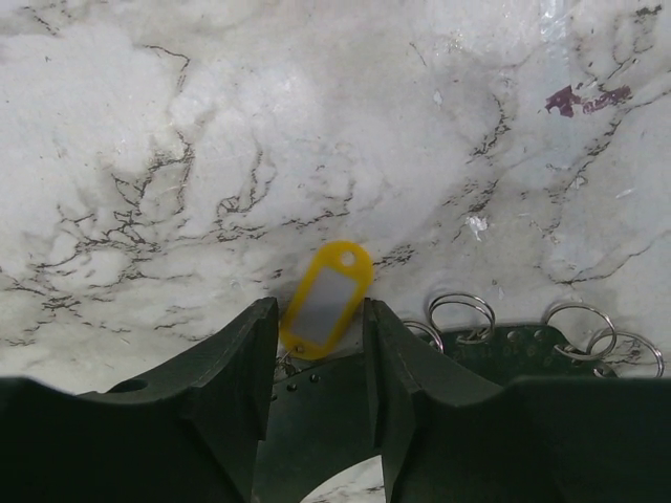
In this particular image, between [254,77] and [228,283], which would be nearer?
[254,77]

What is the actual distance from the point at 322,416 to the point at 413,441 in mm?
102

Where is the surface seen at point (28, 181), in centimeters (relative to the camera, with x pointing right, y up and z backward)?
(-10.8, 2.6, -14.2)

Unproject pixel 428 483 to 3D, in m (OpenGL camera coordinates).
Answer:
(0.014, -0.036, -0.065)

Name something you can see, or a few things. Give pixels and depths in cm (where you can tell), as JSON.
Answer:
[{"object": "yellow tag", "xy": [327, 293], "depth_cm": 15.0}, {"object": "keyring", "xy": [461, 312]}, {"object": "dark plate", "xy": [503, 344], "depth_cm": 15.3}, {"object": "marble table", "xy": [315, 126], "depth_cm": 13.2}]

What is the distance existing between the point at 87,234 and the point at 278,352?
82mm

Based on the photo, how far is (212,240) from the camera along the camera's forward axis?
146 millimetres

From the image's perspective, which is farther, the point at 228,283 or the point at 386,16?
the point at 228,283

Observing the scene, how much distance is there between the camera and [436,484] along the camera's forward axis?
62mm

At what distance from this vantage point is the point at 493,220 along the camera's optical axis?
0.140m

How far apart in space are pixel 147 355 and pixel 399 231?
0.111m

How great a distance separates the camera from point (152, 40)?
0.414 feet

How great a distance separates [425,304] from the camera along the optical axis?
15.1 cm

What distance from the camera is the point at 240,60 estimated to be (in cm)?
12.7

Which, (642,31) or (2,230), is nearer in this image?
(642,31)

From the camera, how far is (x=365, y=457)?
0.171 metres

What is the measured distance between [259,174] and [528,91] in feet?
0.294

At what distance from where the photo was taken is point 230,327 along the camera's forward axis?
4.53 inches
